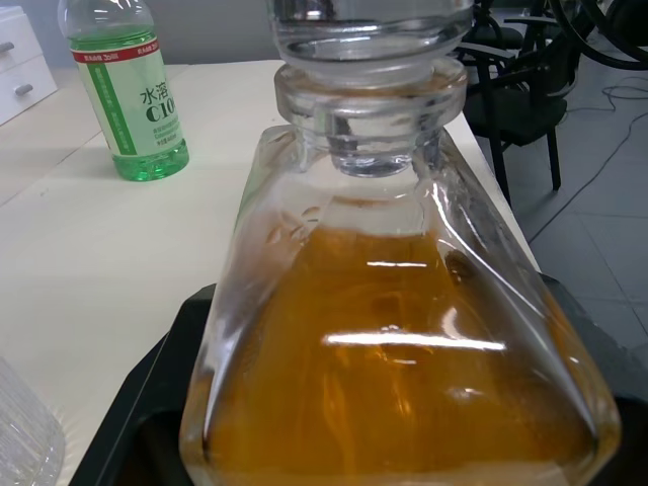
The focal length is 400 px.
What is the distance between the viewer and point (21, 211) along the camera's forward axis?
311mm

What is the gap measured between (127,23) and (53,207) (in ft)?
0.490

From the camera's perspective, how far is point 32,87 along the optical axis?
0.515 meters

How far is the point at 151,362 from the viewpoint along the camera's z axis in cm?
6.3

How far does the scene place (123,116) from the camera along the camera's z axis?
1.003ft

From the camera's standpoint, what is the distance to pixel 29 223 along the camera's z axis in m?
0.296

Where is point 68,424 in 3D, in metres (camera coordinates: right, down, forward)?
(-0.110, 0.081, 0.173)

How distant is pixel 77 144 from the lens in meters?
0.407

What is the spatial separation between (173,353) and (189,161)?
33.0cm

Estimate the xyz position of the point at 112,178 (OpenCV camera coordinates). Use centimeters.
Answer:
(-18.0, -5.1, 34.4)

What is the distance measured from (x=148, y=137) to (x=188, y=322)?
0.292 metres

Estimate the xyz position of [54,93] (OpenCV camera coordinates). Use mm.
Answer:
(-370, -200, 553)

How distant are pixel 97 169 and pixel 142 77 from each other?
0.360 ft

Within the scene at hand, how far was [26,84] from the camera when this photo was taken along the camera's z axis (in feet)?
1.658

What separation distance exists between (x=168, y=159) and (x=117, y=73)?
0.073 m

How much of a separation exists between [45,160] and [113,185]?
0.351 ft

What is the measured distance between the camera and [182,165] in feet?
1.150

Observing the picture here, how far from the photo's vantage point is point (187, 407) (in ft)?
0.191
